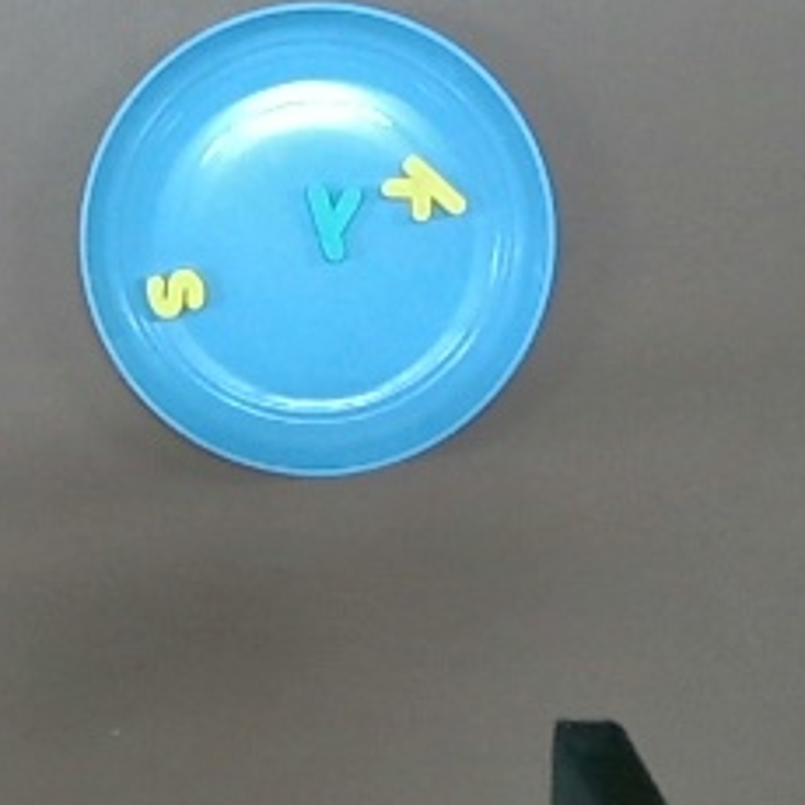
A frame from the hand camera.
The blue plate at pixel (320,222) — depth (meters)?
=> 0.579m
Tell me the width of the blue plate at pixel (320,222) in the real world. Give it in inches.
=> 7.8in
